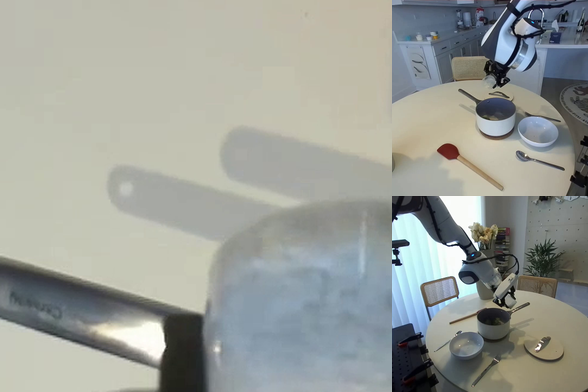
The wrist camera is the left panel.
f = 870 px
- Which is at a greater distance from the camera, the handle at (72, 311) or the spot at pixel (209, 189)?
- The spot at pixel (209, 189)
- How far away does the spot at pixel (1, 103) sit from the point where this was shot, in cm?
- 52.8 cm
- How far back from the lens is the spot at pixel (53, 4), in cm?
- 49.2 cm
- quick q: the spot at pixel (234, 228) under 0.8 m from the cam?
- Yes
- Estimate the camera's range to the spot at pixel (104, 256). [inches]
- 19.4 in
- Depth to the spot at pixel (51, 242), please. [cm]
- 51.8 cm
